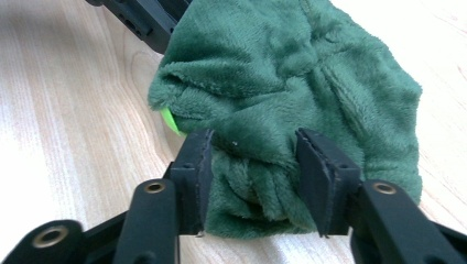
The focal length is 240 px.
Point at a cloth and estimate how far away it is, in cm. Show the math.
Pixel: (307, 70)
Opposite edges: (174, 119), (415, 119)
Size in the image = 415 - 174 = 241 px
Real size: about 11.7 cm
Distance = focal length * real size / size in the image = 240 * 11.7 / 241 = 11.7 cm
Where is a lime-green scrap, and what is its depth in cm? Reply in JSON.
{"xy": [170, 121], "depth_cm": 10.1}
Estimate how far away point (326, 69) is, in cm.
12.3
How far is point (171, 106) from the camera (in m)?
0.099
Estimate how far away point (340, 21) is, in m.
0.135
